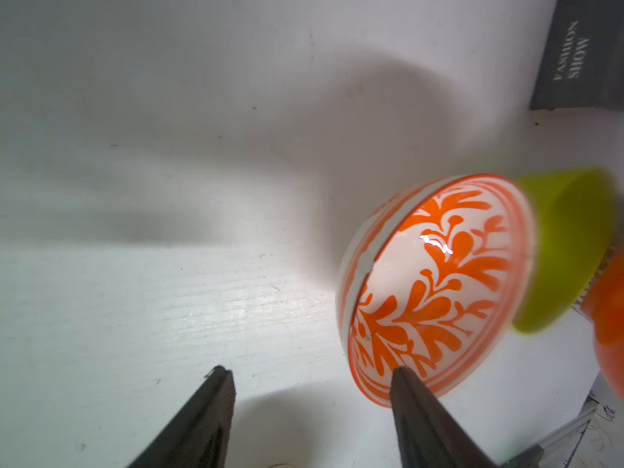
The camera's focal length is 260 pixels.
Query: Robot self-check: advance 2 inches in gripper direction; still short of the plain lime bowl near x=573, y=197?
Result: Yes
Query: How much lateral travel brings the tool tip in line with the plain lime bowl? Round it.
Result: Right 7 inches
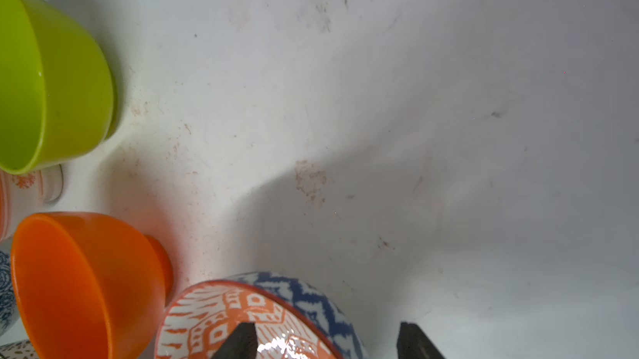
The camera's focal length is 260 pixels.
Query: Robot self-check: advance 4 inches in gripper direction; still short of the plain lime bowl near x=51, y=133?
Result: No
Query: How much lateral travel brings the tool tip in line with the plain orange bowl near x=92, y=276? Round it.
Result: Left 5 inches
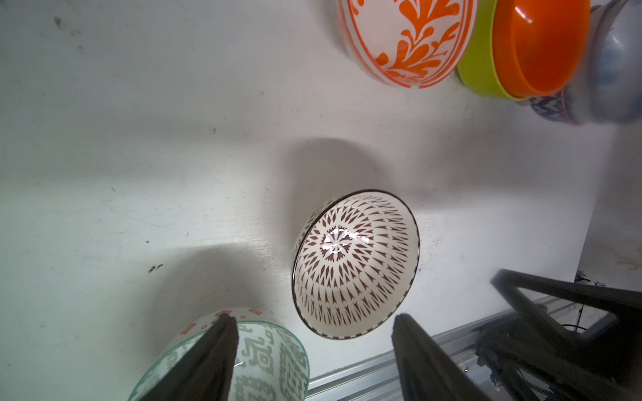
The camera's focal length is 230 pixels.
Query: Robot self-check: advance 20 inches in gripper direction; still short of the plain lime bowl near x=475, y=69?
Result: No
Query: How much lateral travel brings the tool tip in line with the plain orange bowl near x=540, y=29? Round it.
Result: Right 9 inches
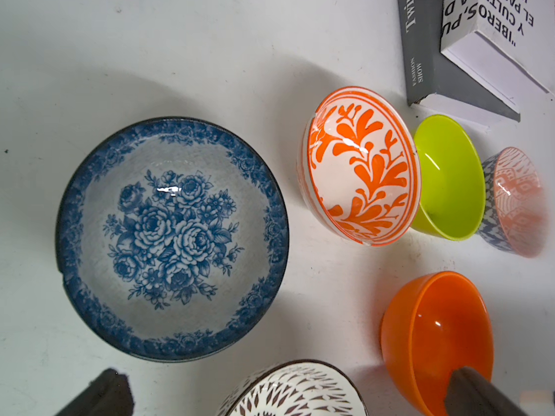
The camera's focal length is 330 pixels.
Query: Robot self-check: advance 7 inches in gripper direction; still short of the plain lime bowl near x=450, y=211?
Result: Yes
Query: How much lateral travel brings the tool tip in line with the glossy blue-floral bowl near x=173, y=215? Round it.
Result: Left 3 inches
